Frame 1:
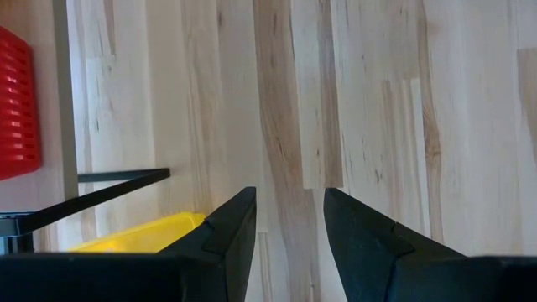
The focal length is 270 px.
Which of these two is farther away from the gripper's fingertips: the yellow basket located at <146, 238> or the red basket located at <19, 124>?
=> The yellow basket
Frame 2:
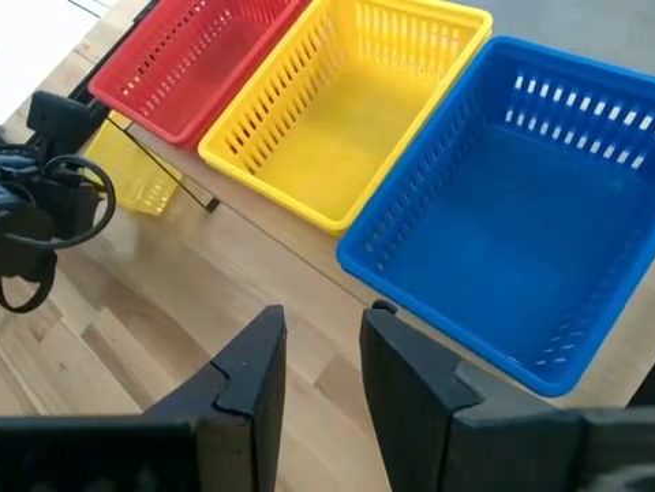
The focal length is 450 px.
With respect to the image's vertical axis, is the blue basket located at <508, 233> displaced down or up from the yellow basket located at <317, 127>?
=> Down
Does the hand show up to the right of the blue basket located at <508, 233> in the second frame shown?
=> No
